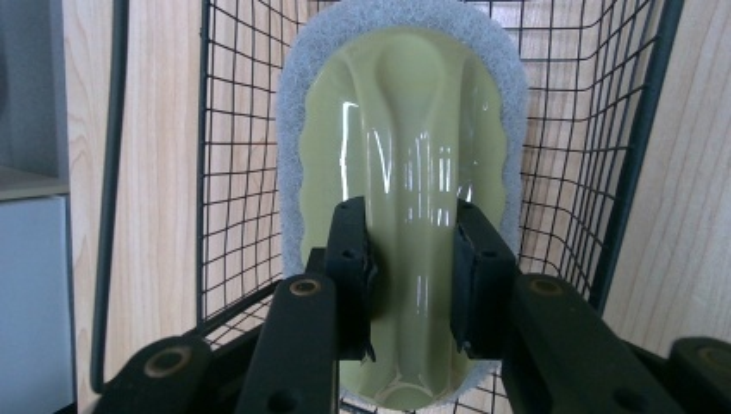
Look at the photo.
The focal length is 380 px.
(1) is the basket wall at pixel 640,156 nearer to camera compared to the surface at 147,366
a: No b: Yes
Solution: a
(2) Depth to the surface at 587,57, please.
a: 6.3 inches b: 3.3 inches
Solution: a
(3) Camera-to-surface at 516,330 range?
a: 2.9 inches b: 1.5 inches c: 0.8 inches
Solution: a
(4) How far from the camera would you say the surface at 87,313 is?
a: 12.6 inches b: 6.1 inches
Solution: a
